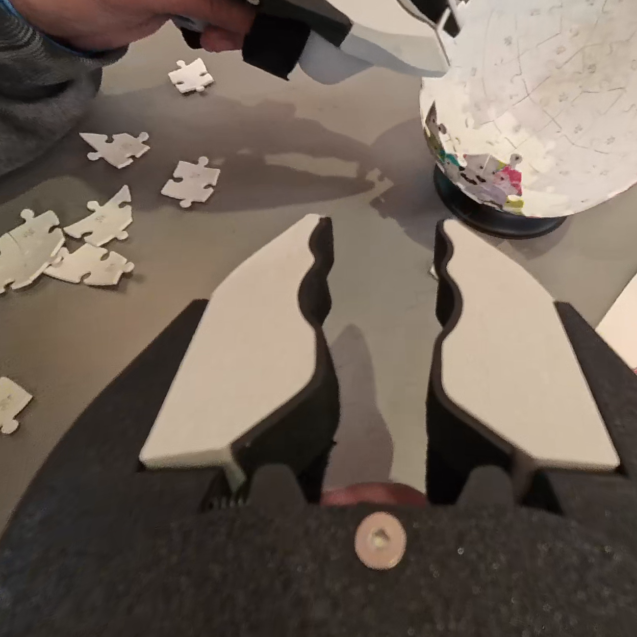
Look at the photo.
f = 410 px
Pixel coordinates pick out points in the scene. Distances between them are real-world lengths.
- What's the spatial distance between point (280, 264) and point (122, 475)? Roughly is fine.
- Roughly 54 mm.
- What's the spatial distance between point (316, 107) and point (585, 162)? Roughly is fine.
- Roughly 187 mm.
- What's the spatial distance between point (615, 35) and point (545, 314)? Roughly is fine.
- Roughly 203 mm.
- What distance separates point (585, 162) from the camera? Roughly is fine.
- I'd estimate 186 mm.
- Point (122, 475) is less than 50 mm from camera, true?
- No.
